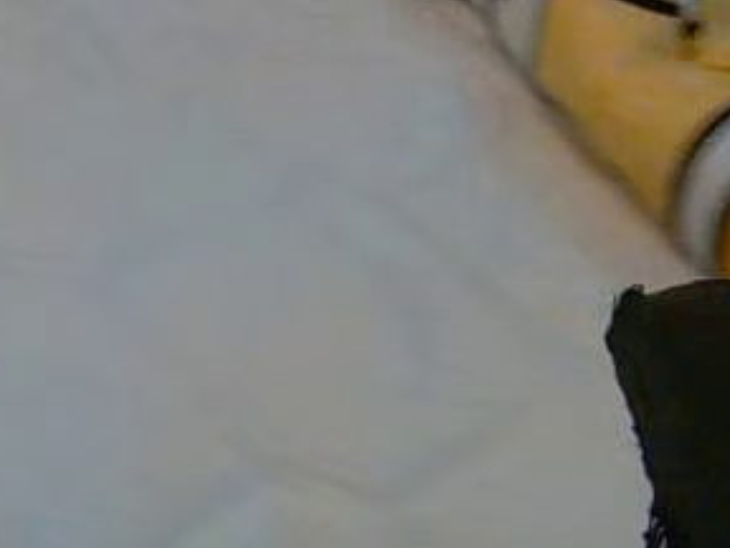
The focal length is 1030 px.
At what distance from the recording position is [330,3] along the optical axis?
476mm

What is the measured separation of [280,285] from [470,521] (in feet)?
0.32

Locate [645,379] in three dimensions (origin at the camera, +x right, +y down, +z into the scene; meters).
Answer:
(0.026, 0.010, 0.105)

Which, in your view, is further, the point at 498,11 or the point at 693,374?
the point at 498,11

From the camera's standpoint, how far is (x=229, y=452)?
0.29 m

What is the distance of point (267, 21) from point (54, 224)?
0.526ft

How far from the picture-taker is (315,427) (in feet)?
0.98

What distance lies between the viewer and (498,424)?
0.996ft

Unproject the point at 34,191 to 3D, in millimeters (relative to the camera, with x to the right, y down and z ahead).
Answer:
(-121, -30, 363)

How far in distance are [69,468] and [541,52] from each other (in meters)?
0.24

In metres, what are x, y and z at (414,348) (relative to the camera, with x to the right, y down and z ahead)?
(0.014, 0.023, 0.322)

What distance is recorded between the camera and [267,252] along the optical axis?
34.8 centimetres

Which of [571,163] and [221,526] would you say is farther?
[571,163]

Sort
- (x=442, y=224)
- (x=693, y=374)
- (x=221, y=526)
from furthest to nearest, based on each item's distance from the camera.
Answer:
(x=442, y=224)
(x=221, y=526)
(x=693, y=374)

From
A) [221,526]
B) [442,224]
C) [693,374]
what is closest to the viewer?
[693,374]

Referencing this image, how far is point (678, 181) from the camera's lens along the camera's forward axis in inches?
13.24

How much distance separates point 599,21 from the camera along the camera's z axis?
1.260ft

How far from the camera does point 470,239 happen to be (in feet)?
1.18

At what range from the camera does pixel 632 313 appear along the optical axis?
0.355ft

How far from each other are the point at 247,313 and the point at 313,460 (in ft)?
0.19

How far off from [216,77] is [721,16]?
0.639 ft

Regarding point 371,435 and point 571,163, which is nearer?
point 371,435

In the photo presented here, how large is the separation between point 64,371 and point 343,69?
190 mm
